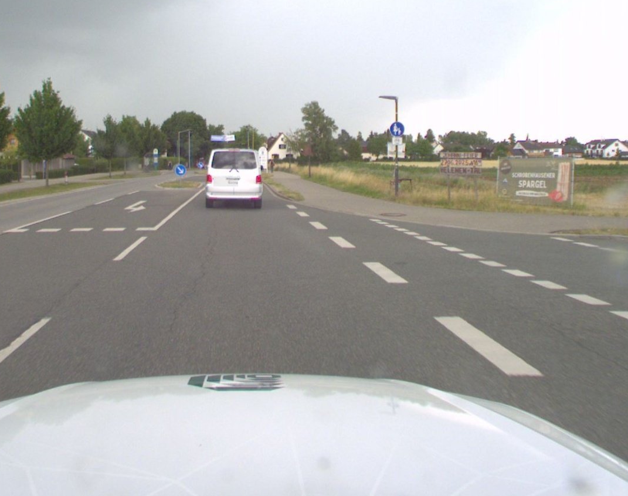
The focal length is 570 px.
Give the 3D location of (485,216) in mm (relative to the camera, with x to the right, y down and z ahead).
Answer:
(4685, -981, 17044)

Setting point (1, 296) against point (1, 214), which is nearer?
point (1, 296)

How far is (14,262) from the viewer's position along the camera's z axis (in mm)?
8348

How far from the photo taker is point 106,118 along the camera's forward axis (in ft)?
181

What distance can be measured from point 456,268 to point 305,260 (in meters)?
2.13

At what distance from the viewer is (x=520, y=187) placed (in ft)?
77.2

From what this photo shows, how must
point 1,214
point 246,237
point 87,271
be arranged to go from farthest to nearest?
point 1,214 > point 246,237 > point 87,271

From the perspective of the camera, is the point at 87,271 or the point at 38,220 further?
the point at 38,220

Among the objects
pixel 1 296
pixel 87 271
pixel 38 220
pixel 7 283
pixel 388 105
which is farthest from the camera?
pixel 388 105

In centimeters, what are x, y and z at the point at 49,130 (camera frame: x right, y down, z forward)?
(-1777, -762, 3521)

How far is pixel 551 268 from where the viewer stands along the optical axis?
28.6 feet

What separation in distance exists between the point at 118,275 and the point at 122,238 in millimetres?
3752

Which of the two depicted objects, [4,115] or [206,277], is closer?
[206,277]

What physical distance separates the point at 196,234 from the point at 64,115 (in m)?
30.0

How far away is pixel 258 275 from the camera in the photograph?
7634 millimetres

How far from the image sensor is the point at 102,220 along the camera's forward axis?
14445mm

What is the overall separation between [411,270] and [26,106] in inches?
1408

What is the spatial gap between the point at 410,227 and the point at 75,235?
7587 mm

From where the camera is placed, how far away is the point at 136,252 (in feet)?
30.9

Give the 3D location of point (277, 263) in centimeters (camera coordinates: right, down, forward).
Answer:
(-59, 20, 854)

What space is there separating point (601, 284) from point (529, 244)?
383cm

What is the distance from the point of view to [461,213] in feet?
57.7

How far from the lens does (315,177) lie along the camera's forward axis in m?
46.4
